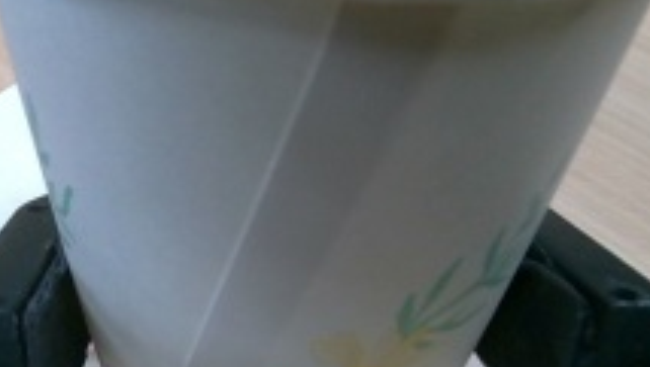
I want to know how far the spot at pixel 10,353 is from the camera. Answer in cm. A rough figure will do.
6
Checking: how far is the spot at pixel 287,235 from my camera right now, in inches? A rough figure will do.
2
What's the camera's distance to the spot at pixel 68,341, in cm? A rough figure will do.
8
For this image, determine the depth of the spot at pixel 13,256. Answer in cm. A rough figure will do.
7
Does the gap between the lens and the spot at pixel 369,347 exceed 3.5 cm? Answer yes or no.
Yes
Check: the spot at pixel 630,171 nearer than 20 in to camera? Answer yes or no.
Yes
